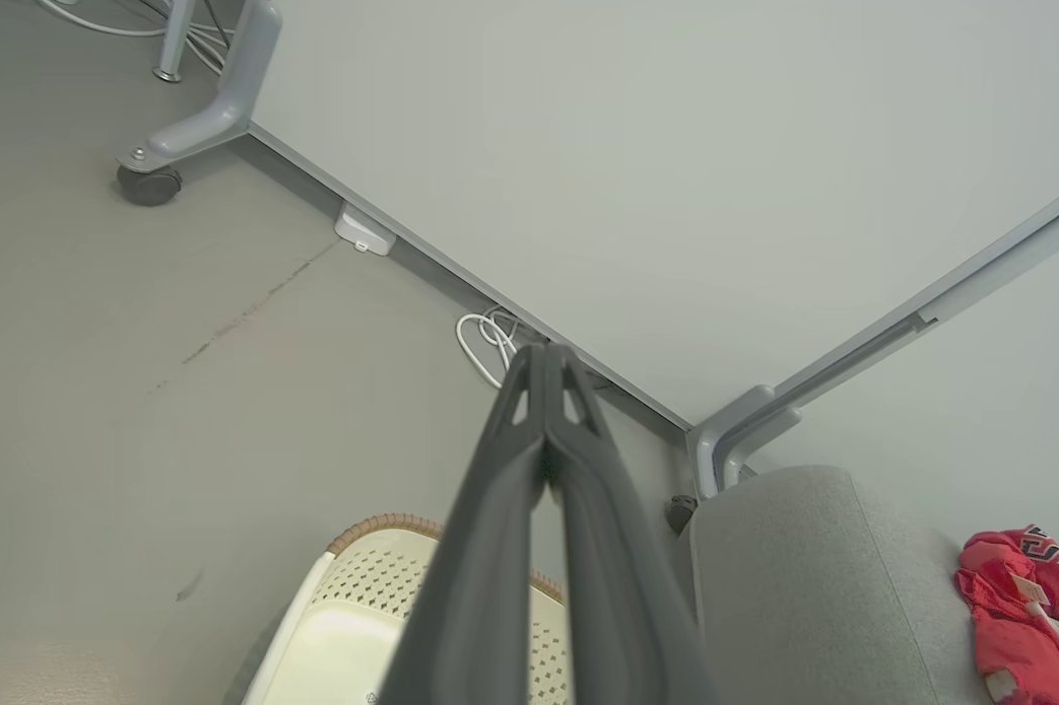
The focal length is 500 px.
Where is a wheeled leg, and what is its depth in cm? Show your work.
Pixel: (221, 120)
Opposite edges: (131, 201), (279, 33)
Size in the image = sqrt((279 - 131)^2 + (201 - 33)^2) = 224 px
Real size: about 28.6 cm
Depth = focal length * real size / size in the image = 500 * 28.6 / 224 = 63.8 cm
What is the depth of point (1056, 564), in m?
0.48
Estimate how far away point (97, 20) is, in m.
0.74
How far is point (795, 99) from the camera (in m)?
0.61
